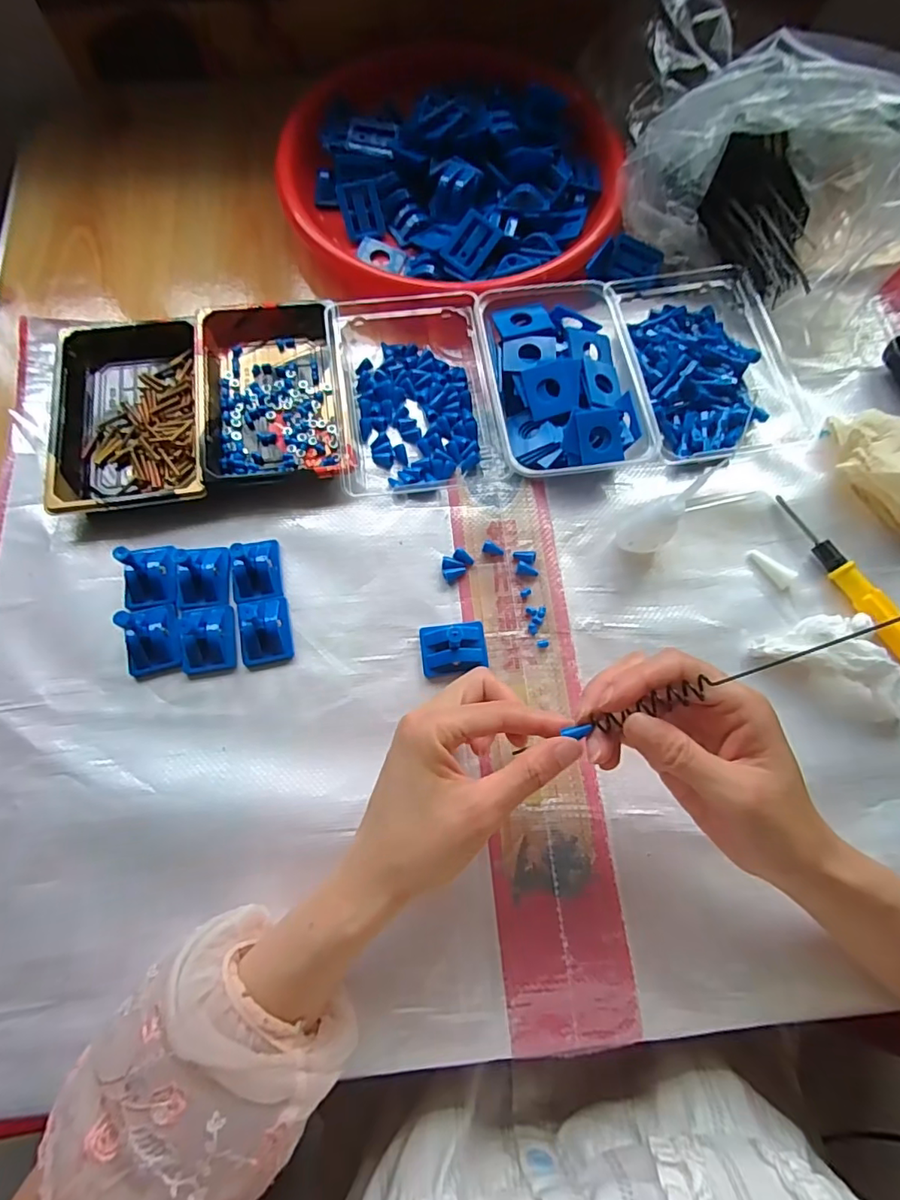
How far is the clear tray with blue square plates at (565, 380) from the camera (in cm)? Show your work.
Opposite edges: (545, 286), (585, 474)
Actual size ≈ 14.8 cm
Size in the image = sqrt((585 - 545)^2 + (474 - 286)^2) = 192 px
Focal length ≈ 550 px
Distance from the camera = focal length * actual size / size in the image = 550 * 14.8 / 192 = 42.4 cm
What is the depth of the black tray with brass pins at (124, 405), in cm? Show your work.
Opposite edges: (121, 324), (121, 509)
Actual size ≈ 14.0 cm
Size in the image = 509 - 324 = 185 px
Distance from the camera = focal length * actual size / size in the image = 550 * 14.0 / 185 = 41.6 cm
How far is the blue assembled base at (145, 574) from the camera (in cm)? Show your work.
Opposite edges: (112, 553), (177, 553)
Actual size ≈ 4.3 cm
Size in the image = 177 - 112 = 65 px
Distance from the camera = focal length * actual size / size in the image = 550 * 4.3 / 65 = 36.4 cm
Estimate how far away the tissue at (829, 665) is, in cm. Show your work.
Opposite edges: (749, 640), (899, 719)
Actual size ≈ 11.0 cm
Size in the image = sqrt((899 - 749)^2 + (719 - 640)^2) = 170 px
Distance from the camera = focal length * actual size / size in the image = 550 * 11.0 / 170 = 35.6 cm
